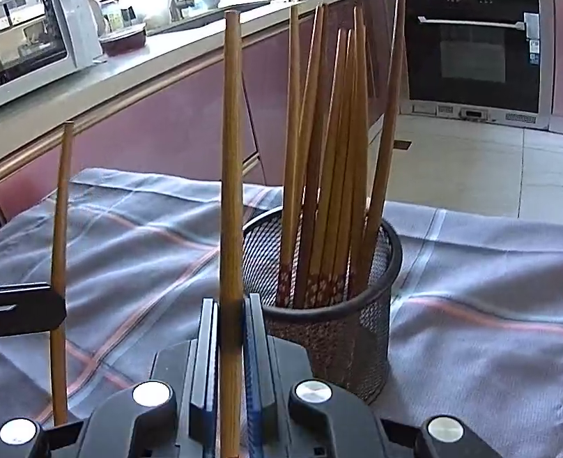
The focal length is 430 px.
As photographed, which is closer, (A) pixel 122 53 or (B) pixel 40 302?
(B) pixel 40 302

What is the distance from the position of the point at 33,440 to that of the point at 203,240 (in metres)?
0.34

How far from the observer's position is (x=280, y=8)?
4.027ft

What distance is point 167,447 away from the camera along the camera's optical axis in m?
0.07

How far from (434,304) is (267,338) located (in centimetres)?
21.7

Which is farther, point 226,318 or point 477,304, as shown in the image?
point 477,304

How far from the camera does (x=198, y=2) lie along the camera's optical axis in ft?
5.05

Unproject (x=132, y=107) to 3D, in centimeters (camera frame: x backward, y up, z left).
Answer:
(-81.0, 24.7, 30.0)

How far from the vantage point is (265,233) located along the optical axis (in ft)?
0.80

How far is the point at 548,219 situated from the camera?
1433 millimetres

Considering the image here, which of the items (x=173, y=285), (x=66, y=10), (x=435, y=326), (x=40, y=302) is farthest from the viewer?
(x=66, y=10)

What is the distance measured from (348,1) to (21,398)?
183.4cm

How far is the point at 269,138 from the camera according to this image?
128.2 centimetres

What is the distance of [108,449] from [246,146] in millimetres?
1151

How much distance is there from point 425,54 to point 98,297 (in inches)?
88.30

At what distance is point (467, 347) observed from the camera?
0.830 feet

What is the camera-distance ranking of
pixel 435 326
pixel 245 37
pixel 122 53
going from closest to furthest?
pixel 435 326 < pixel 122 53 < pixel 245 37

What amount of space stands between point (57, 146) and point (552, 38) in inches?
85.44

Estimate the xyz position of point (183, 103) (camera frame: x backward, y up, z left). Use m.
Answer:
(-0.936, 0.288, 0.221)

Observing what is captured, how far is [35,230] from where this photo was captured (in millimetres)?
445

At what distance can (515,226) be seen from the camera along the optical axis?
32.2 cm

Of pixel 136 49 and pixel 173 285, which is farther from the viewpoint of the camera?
pixel 136 49

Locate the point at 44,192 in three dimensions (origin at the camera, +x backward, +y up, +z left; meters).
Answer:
(-0.674, 0.063, 0.418)
